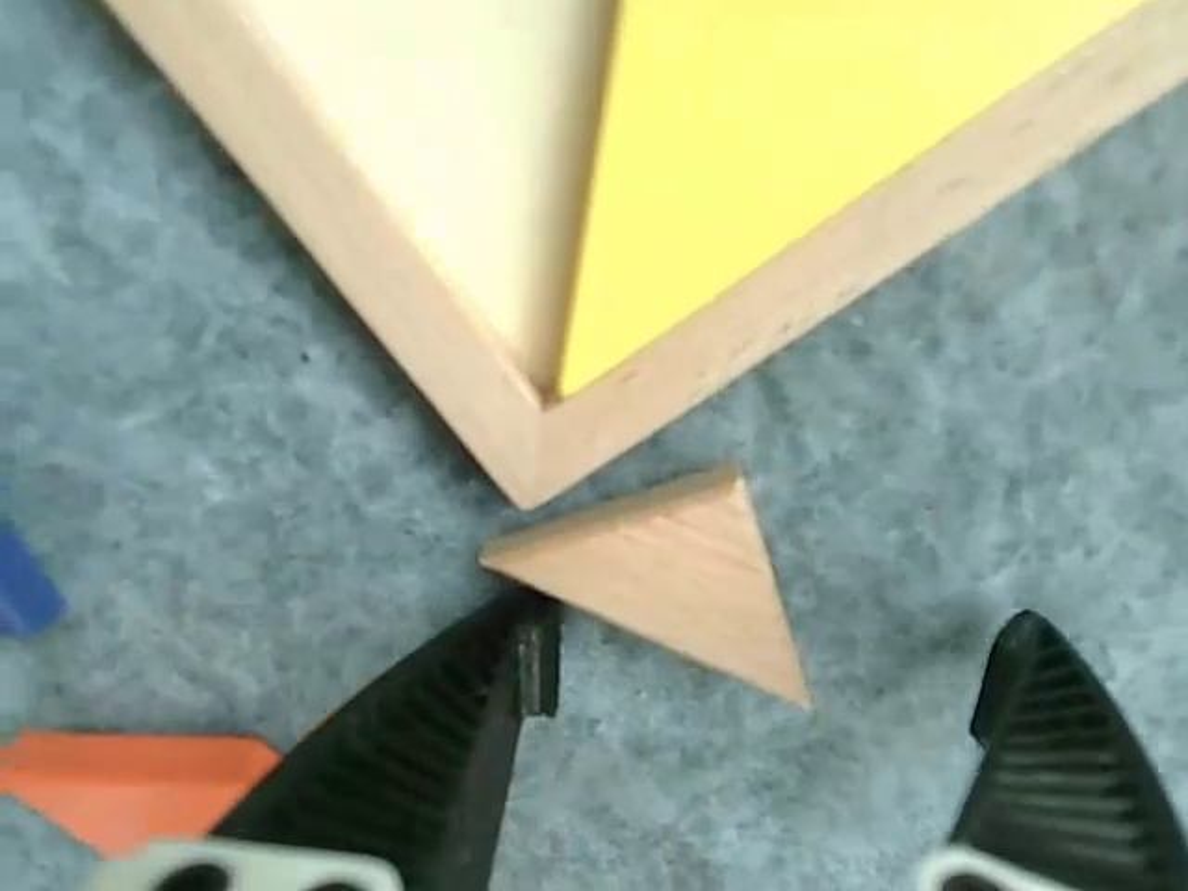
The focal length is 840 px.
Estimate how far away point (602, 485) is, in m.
0.110
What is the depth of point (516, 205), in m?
0.095
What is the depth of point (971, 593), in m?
0.117
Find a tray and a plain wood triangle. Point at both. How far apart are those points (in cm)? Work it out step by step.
Tray: pixel (374, 251), depth ~ 9.0 cm
Plain wood triangle: pixel (654, 567), depth ~ 10.3 cm
Difference across the image ~ 4.7 cm
Depth difference = 10.3 - 9.0 = 1.3 cm
Distance = sqrt(difference across the image**2 + depth difference**2) = sqrt(4.7**2 + 1.3**2) = 4.9 cm
